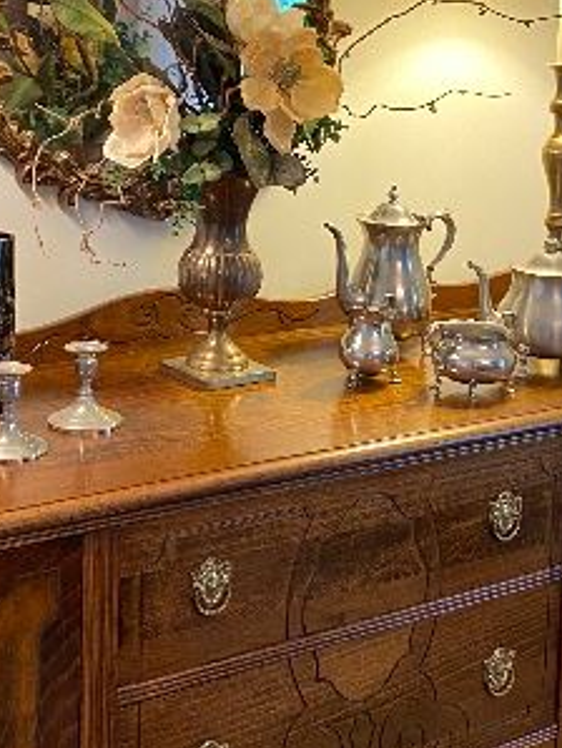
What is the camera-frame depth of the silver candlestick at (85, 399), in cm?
168.6
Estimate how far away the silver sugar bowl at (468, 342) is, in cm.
187.9
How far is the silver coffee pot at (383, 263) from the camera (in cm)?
202.0
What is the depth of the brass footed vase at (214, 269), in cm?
189.4
